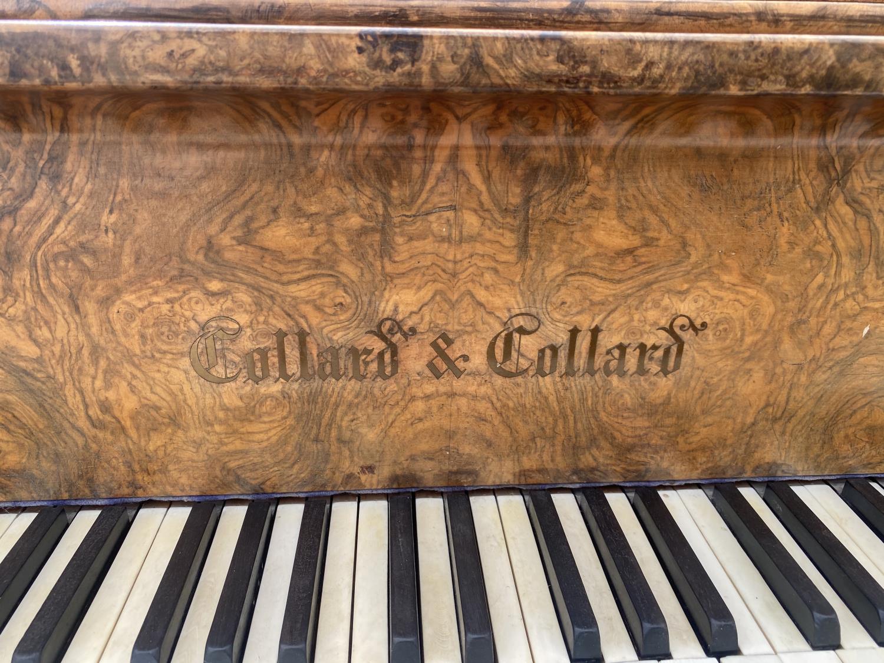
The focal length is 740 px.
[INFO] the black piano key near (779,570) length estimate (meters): 0.09
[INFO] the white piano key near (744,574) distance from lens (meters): 0.32
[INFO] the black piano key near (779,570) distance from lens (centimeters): 32
